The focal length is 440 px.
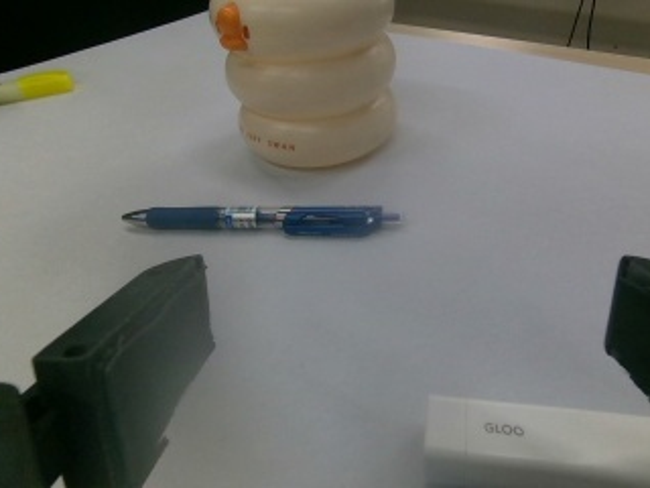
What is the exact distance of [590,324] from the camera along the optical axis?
6.35 inches

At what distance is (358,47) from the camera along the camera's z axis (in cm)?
23.3

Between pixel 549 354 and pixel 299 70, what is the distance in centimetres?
18.0

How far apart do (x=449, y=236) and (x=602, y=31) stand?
1402 mm

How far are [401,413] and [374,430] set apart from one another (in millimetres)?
10

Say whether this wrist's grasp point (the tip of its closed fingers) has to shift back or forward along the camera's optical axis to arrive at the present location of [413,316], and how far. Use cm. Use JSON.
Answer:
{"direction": "forward", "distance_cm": 6.5}

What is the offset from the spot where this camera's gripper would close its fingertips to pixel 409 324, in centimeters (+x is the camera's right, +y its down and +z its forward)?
(1.4, 2.6, 6.3)

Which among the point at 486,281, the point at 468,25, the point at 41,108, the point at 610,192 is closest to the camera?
the point at 486,281

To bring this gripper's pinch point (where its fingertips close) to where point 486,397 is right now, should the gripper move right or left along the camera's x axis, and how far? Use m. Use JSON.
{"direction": "right", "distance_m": 0.036}

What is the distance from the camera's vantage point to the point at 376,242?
0.214 m

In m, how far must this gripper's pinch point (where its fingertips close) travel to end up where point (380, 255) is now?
0.096

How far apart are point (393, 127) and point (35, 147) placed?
0.860 feet

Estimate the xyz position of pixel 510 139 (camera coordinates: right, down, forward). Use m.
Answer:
(0.120, -0.067, 0.273)

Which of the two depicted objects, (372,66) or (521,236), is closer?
(521,236)

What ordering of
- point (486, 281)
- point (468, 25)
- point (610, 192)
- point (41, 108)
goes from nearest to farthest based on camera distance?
point (486, 281)
point (610, 192)
point (41, 108)
point (468, 25)

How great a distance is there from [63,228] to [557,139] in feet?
0.972

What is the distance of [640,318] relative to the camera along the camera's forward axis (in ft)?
0.254

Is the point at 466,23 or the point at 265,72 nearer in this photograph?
the point at 265,72

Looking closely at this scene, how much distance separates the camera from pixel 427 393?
15.0 cm

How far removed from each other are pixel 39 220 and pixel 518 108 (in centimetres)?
31.4

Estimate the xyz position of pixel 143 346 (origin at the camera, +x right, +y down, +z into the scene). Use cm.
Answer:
(-2.6, 1.5, 6.6)

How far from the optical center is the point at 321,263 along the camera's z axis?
0.208 m

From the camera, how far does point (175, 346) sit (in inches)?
2.97

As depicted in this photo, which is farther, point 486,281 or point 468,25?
point 468,25

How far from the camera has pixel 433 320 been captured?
174mm

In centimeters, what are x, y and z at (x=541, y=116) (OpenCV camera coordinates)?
(14.9, -8.7, 29.0)

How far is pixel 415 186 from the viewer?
0.246 m
